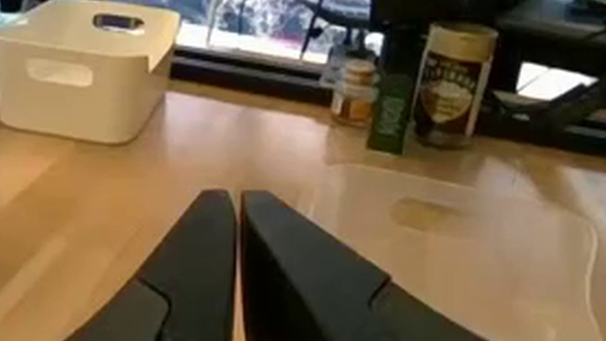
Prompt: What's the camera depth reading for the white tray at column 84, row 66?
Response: 55.5 cm.

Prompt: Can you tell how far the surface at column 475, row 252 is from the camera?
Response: Roughly 53.1 cm.

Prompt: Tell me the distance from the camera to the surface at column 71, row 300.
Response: I'd say 38.8 cm.

